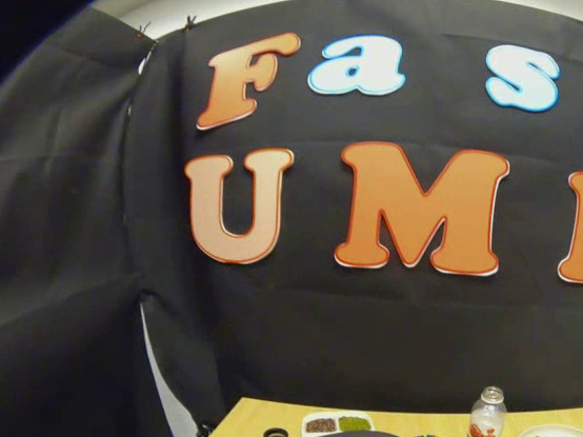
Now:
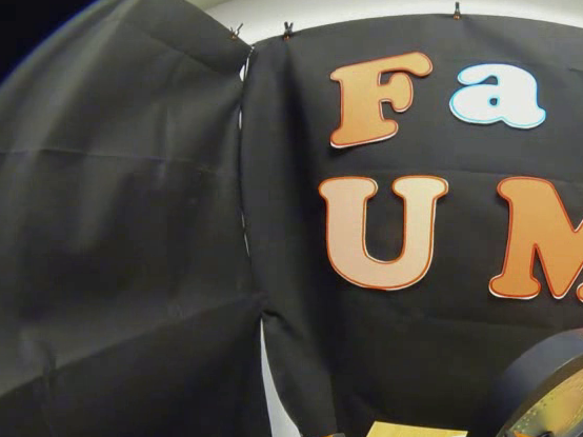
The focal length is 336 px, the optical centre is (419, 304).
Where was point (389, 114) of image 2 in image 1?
[251, 93]
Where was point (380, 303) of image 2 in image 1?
[240, 278]
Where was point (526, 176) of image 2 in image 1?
[374, 141]
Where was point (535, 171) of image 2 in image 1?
[386, 136]
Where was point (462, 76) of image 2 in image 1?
[327, 50]
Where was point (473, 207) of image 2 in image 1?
[320, 177]
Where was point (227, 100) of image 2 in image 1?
[119, 94]
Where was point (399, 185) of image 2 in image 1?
[250, 160]
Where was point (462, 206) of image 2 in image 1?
[310, 176]
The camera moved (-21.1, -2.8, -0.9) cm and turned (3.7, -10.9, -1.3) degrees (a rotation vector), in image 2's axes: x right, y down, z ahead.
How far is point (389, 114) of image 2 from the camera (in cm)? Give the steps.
In image 1: (251, 93)
Lens distortion: too large to triangulate
Estimated depth ~ 73.6 cm
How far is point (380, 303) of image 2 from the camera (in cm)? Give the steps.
In image 1: (240, 278)
Lens distortion: too large to triangulate
Estimated depth ~ 87.7 cm
